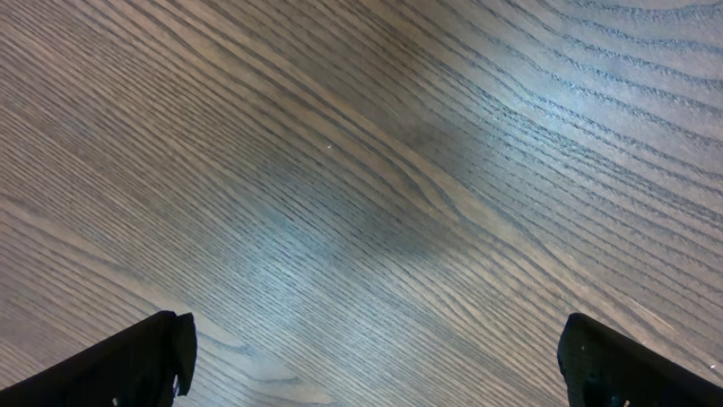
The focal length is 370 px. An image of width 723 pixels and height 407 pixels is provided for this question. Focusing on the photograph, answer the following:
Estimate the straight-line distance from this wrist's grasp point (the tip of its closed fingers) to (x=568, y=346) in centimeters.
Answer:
5.2

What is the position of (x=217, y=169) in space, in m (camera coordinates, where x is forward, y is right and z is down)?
(0.199, -0.079, -0.019)

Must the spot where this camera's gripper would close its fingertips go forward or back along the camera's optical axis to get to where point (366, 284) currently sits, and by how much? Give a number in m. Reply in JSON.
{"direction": "forward", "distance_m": 0.113}

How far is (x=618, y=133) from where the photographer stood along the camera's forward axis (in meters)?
0.166

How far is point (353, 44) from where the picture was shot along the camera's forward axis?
17.0cm

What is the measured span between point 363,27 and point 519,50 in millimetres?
70

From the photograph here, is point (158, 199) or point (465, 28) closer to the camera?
point (465, 28)

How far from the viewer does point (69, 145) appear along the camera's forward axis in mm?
207

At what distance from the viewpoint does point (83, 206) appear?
0.219 meters

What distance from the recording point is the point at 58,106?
7.90 inches

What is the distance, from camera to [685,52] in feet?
0.500

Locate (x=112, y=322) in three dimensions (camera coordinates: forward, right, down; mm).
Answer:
(245, -169, 80)

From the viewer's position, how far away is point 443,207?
18.8 centimetres

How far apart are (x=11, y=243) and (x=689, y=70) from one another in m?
0.385

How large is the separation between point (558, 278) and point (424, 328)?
0.078m

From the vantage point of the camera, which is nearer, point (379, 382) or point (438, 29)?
point (438, 29)

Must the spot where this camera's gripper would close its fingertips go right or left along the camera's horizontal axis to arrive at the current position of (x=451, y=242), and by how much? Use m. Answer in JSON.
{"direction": "right", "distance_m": 0.047}

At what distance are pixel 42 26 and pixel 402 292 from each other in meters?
0.236

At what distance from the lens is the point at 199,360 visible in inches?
9.61

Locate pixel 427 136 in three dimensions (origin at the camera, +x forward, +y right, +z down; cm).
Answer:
(17.8, 3.1, -3.3)

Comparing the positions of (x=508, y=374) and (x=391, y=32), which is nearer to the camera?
(x=391, y=32)

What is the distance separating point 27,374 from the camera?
0.273m

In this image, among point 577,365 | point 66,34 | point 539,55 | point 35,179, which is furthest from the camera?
point 35,179

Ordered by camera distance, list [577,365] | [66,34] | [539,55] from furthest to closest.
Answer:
1. [66,34]
2. [539,55]
3. [577,365]

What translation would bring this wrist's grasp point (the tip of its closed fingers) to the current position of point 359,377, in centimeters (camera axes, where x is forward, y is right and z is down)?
(13.4, -0.1, 7.5)

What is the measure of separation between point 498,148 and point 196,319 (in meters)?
0.207

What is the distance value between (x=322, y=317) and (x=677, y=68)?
0.695 feet
